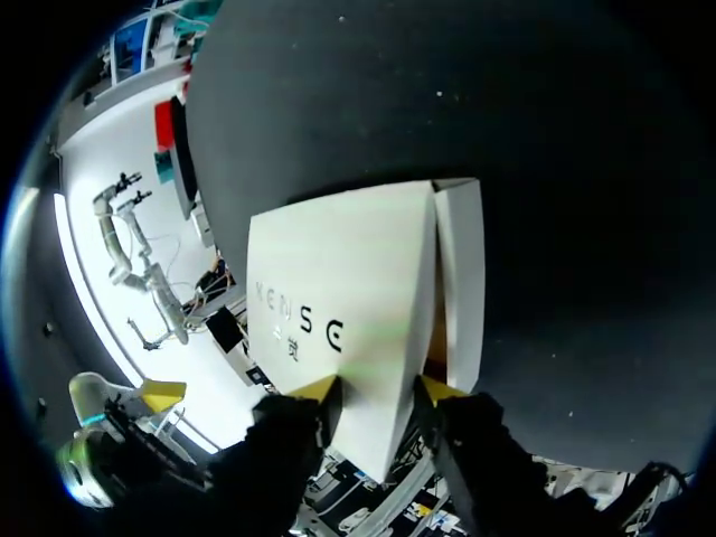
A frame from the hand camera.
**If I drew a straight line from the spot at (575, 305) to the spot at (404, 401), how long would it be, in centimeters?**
Approx. 9.8 centimeters.

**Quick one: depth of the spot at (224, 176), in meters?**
Approx. 0.318 meters.

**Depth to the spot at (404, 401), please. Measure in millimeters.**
Approx. 97 millimeters.

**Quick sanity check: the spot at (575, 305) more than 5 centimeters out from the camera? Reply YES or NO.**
YES.

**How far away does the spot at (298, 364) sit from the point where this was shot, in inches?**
Approx. 5.8 inches.

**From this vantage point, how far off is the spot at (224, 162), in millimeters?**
Approx. 292 millimeters.

